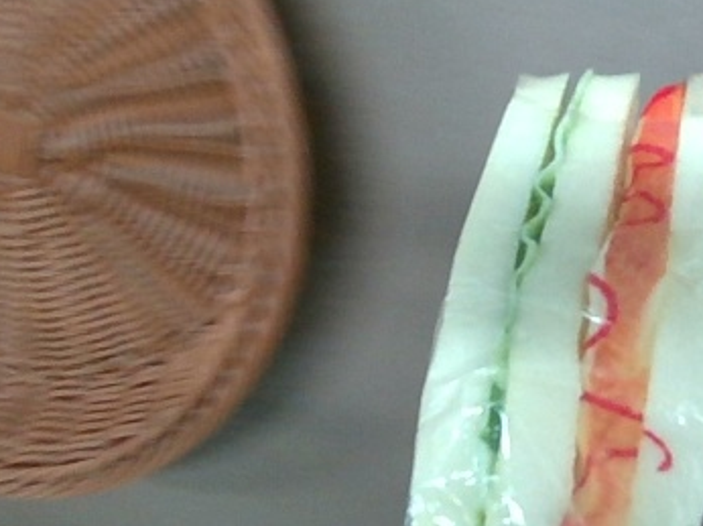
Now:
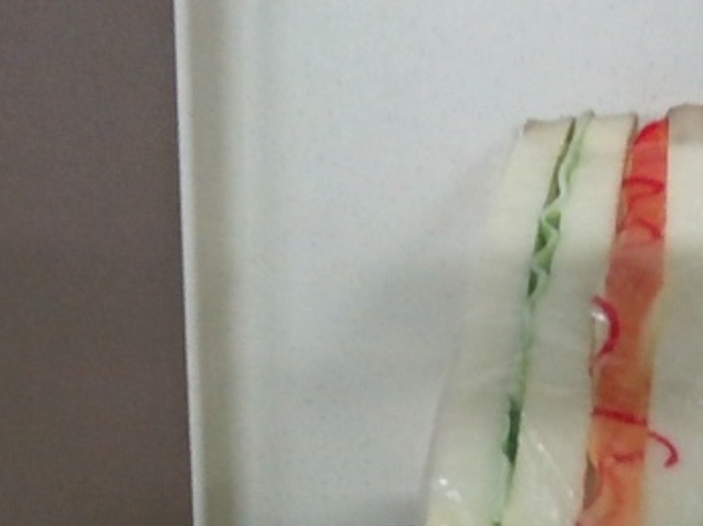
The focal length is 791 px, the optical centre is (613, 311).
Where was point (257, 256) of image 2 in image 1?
out of view
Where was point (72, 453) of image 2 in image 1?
out of view
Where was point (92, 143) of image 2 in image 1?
out of view
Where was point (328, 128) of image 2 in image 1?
out of view
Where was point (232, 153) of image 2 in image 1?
out of view
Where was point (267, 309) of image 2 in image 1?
out of view
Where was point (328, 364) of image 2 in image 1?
out of view
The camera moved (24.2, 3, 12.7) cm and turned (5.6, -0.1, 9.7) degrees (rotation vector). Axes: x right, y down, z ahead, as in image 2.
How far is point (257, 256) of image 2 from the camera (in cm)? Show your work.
Same point in image 1: out of view, so can't triangulate
Depth by eye ≈ 20.2 cm
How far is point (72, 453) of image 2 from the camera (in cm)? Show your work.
Same point in image 1: out of view, so can't triangulate
Depth by eye ≈ 21.8 cm
